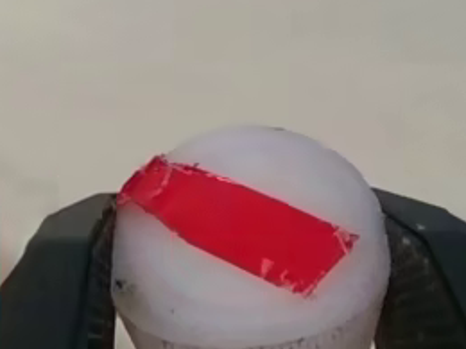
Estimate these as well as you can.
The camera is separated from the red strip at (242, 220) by 8.0 cm.
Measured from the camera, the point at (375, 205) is 8.7 cm away.
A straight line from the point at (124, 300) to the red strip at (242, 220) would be 1.7 cm long.
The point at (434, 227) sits 8.1 cm from the camera.
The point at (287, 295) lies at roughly 7.6 cm from the camera.
